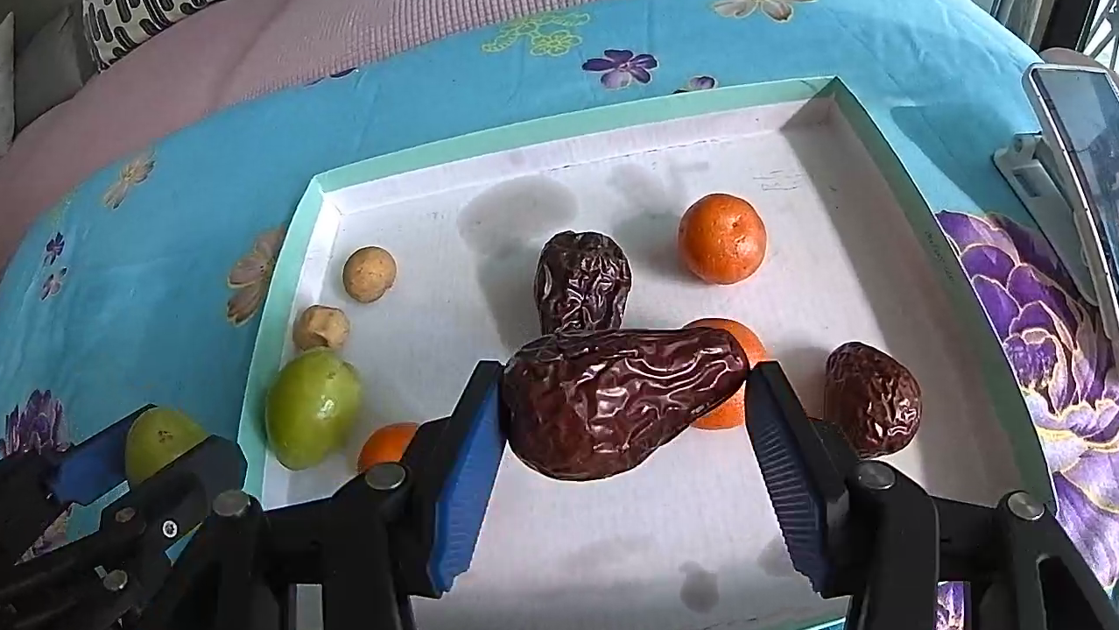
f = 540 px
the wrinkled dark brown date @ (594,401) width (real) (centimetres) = 3.0
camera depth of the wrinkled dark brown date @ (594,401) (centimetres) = 10.3
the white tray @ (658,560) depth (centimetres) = 15.6
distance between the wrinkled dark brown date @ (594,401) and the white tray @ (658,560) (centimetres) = 9.4
